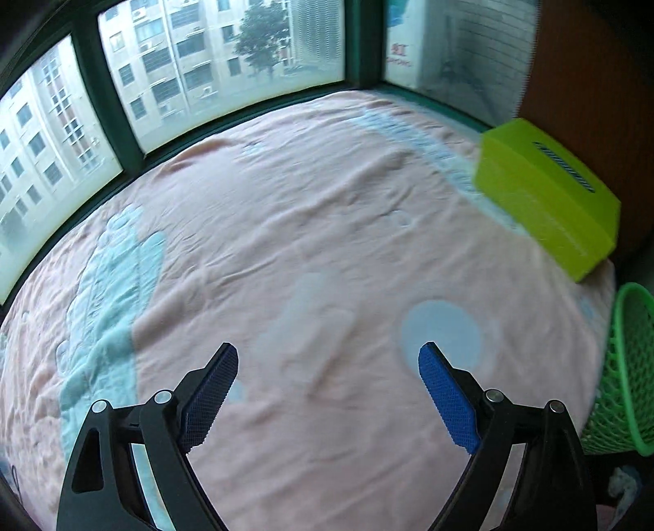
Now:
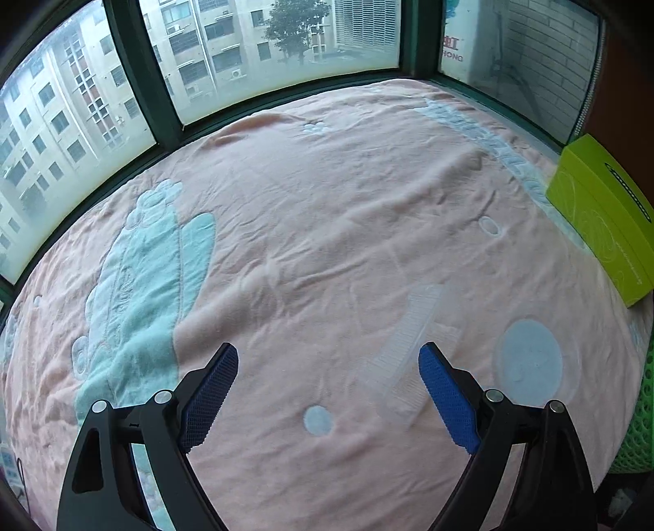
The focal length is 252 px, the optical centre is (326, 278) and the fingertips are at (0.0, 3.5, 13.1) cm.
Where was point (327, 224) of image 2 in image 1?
[249, 232]
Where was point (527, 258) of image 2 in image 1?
[438, 244]
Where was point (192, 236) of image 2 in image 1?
[148, 251]
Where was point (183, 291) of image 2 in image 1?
[140, 295]
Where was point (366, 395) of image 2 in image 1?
[271, 369]
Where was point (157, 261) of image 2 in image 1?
[122, 273]
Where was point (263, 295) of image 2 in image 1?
[195, 293]
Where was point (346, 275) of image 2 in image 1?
[259, 273]
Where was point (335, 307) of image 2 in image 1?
[248, 299]
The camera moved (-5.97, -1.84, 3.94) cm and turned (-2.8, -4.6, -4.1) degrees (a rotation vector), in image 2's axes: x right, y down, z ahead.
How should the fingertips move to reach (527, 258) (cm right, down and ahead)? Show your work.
Match in image 1: (438, 244)
Lens distortion: too large to triangulate
Depth by eye ≈ 18.9 cm
Right of the camera ≈ 19.7 cm
Down from the camera ≈ -1.9 cm
From the fingertips = (right, down, depth) - fingertips = (19.7, -1.9, 18.9) - (0.0, 3.5, 13.1) = (19.7, -5.4, 5.8) cm
Between the fingers? no
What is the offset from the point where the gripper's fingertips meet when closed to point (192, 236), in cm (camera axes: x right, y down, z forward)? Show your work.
Match in image 1: (148, 251)
Lens distortion: too large to triangulate
Depth by eye ≈ 23.6 cm
Right of the camera ≈ -14.1 cm
Down from the camera ≈ -4.4 cm
From the fingertips = (right, down, depth) - fingertips = (-14.1, -4.4, 23.6) - (0.0, 3.5, 13.1) = (-14.1, -7.9, 10.5) cm
Between the fingers? no
